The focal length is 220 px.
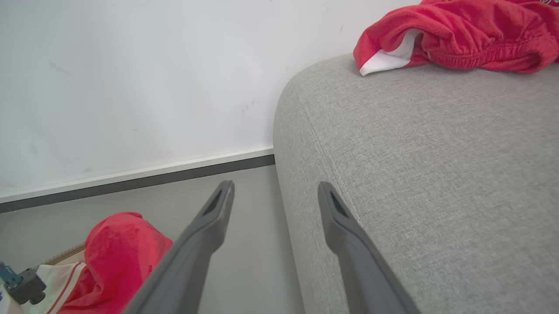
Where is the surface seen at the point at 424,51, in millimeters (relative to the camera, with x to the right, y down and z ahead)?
(162, -135, 223)

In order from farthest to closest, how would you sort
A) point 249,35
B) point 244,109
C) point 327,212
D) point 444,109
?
point 244,109 > point 249,35 > point 444,109 > point 327,212

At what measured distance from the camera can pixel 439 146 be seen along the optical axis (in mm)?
157

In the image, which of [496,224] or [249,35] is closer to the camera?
[496,224]

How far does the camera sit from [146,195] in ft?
2.07

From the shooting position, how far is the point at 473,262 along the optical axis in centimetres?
10.7

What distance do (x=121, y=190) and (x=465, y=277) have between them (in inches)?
31.27

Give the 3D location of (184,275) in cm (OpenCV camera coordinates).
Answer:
(-2.7, 3.0, 6.1)

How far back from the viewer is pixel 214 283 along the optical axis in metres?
0.44

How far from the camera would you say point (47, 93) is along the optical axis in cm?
43.0

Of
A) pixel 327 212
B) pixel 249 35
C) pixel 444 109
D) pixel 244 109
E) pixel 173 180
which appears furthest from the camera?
pixel 173 180

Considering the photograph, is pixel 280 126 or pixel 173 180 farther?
pixel 173 180

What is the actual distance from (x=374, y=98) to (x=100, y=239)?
428mm

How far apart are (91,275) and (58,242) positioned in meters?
0.35

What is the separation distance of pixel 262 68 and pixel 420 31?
32.3 cm

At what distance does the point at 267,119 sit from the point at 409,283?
49.6 centimetres

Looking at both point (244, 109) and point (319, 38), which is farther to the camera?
point (244, 109)

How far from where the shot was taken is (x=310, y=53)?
0.46 metres

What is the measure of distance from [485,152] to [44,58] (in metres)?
0.68

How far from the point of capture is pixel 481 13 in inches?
6.99

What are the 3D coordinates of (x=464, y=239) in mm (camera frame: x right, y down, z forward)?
(106, 37, 114)

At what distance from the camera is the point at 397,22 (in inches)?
8.21

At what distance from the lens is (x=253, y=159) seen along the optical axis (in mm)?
638
